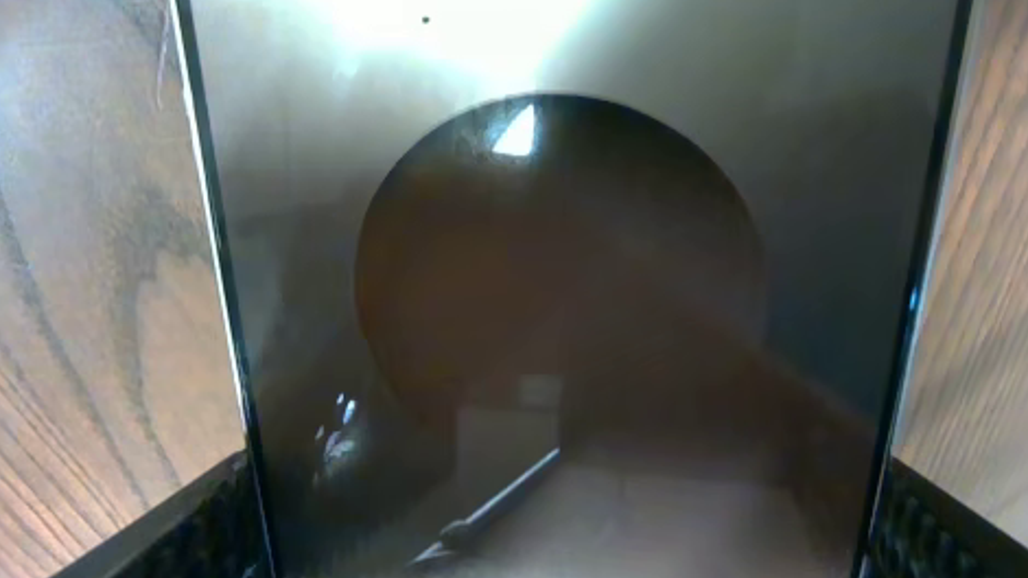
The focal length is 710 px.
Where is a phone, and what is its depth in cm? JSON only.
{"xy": [574, 68], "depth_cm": 6.9}
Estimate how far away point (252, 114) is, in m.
0.072
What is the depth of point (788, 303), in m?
0.077
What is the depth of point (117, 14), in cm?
16.7
